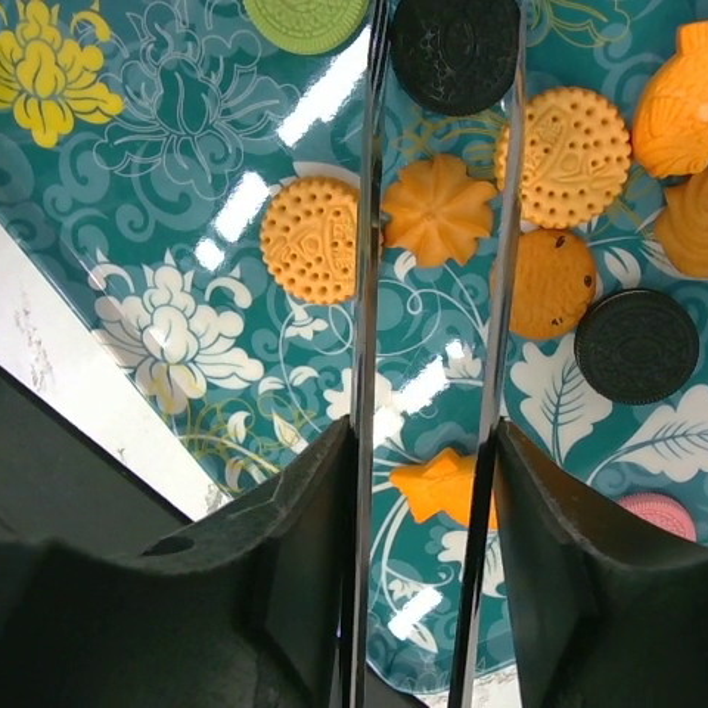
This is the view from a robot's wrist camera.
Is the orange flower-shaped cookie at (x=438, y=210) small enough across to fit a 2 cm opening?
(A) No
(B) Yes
(A) No
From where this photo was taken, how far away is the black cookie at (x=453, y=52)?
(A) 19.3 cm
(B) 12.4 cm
(A) 19.3 cm
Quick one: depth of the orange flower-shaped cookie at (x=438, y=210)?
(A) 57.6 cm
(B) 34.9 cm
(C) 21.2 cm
(C) 21.2 cm
